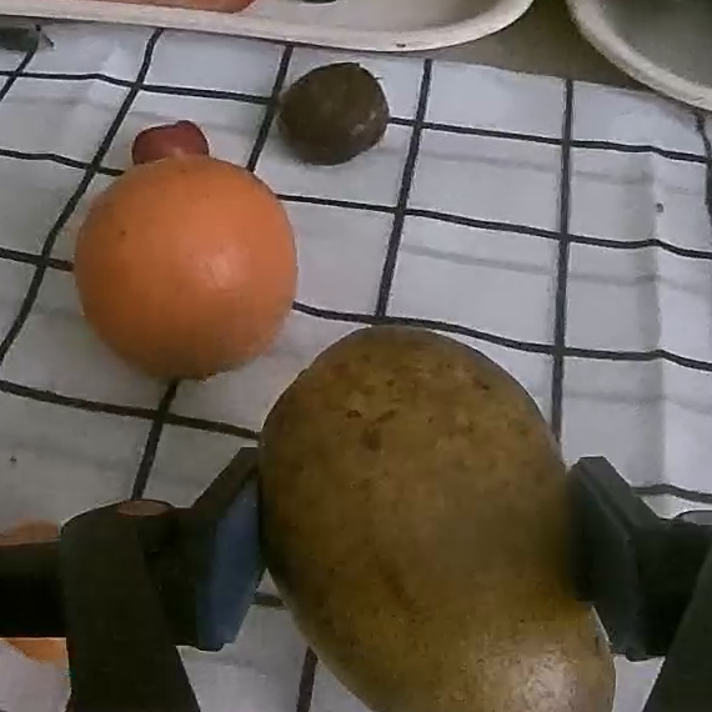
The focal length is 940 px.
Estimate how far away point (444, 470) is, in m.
0.116
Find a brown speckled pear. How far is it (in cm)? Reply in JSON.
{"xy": [425, 529], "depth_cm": 11.2}
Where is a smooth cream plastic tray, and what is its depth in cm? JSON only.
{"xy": [437, 16], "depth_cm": 31.7}
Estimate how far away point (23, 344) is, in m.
0.224
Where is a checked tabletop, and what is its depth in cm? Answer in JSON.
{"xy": [687, 279], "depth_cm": 25.5}
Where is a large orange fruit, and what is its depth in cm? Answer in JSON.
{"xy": [187, 266], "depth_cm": 19.4}
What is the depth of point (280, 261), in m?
0.206
